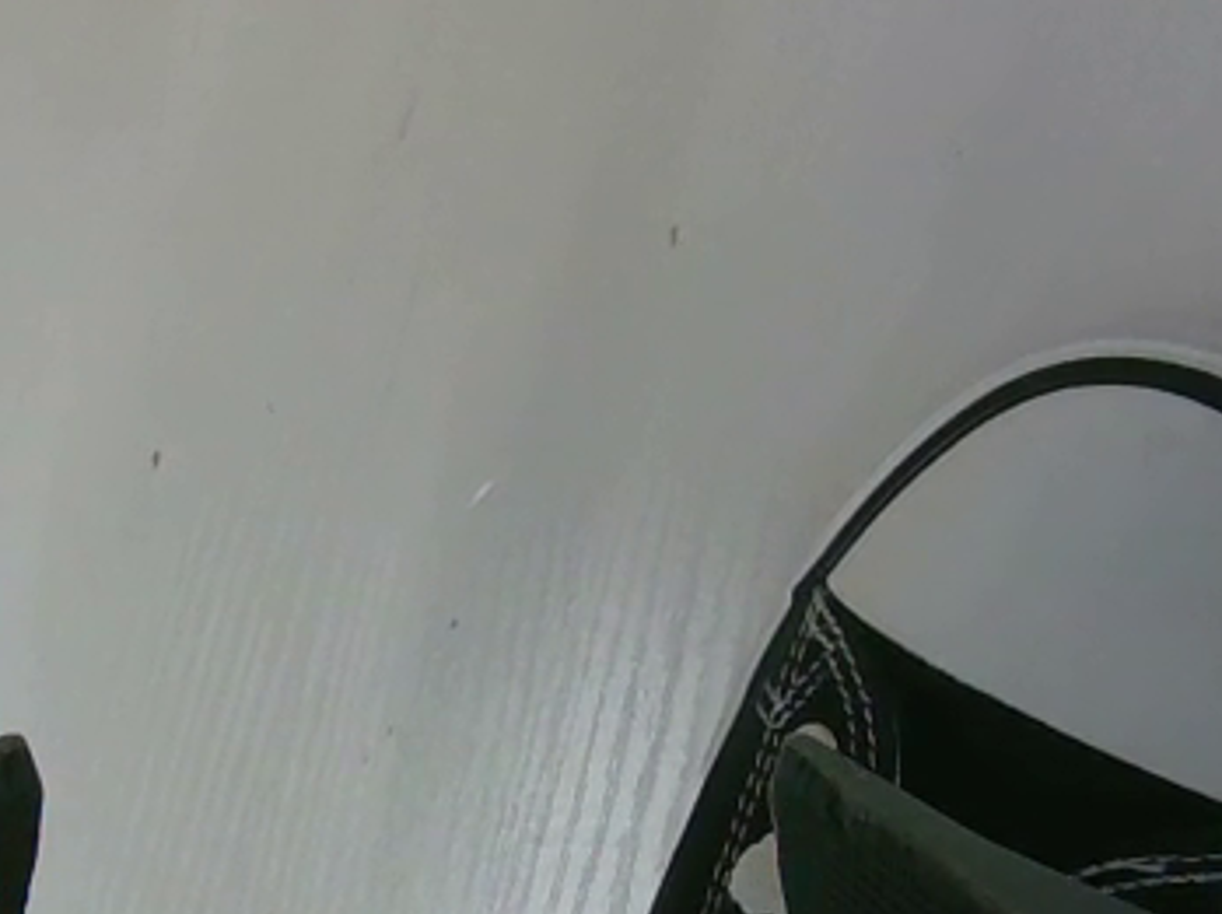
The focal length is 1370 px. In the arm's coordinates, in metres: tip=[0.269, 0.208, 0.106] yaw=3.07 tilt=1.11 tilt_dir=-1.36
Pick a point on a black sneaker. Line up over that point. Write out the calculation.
Black sneaker: pixel (1104, 621)
Going straight down, the gripper lands at: (680, 787)
Offset right in the image: about 0.069 m
Offset up in the image: about 0.018 m
Image right, in the arm's axes = (cos(yaw), sin(yaw)) = (cos(3.07), sin(3.07)) = (-0.997, 0.072)
Image up, in the arm's axes = (-sin(yaw), cos(yaw)) = (-0.072, -0.997)
Move = offset right * image right + offset up * image up = 0.069 * (-0.997, 0.072) + 0.018 * (-0.072, -0.997) = (-0.070, -0.013) m
New position = tip + move = (0.269, 0.208) + (-0.070, -0.013) = (0.199, 0.195) m
Length of the move = sqrt((-0.070)^2 + (-0.013)^2) = 0.071 m
Lined up before moving (within 0.02 m)? 0.071 >= 0.02, so no
